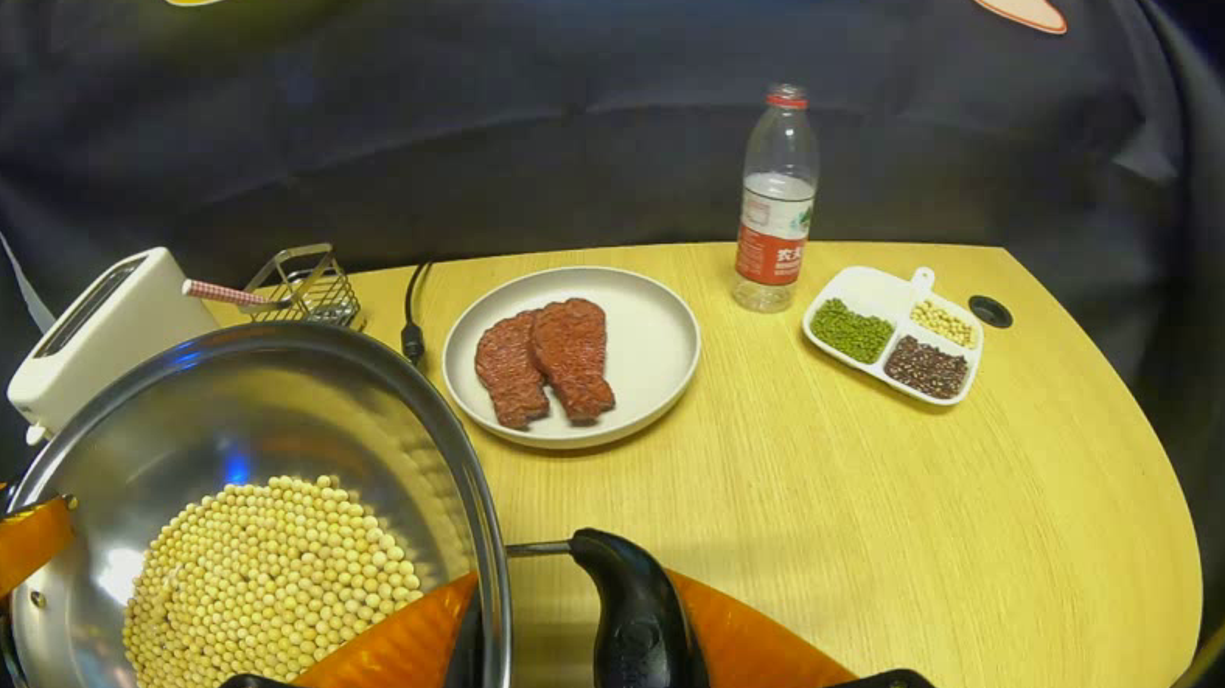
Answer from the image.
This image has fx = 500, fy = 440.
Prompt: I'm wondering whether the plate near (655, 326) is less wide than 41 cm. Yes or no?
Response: Yes.

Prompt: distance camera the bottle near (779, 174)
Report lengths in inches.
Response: About 13.3 in.

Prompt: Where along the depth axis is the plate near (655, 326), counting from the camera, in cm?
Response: About 42.7 cm.

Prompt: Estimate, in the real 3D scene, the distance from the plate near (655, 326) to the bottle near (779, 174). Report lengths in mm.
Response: About 183 mm.

